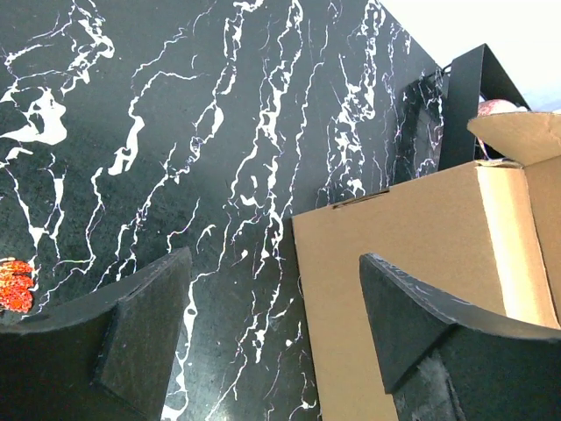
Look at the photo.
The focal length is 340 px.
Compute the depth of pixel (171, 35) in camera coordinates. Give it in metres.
0.294 m
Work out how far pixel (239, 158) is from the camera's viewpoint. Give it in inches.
12.3 in
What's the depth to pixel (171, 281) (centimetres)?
12.1 cm
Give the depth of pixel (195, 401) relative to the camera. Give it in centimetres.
25.0 cm
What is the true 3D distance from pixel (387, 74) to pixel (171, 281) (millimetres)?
469 mm
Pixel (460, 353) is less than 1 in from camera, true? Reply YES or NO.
NO
